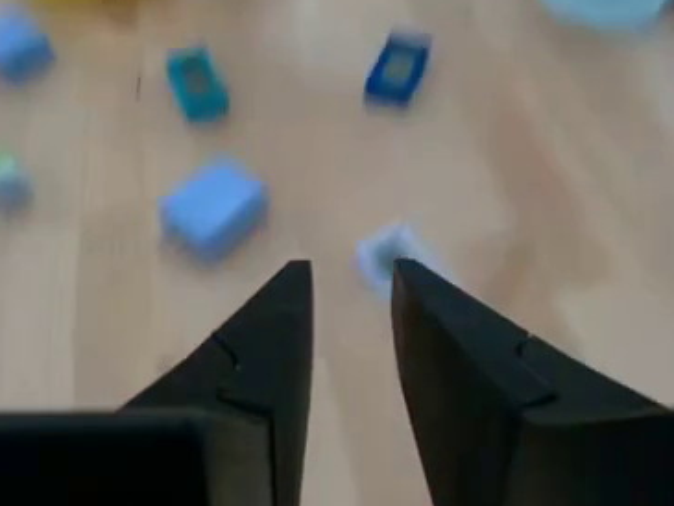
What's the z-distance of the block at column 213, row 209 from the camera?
36.9 cm

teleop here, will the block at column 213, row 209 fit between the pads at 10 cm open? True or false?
True

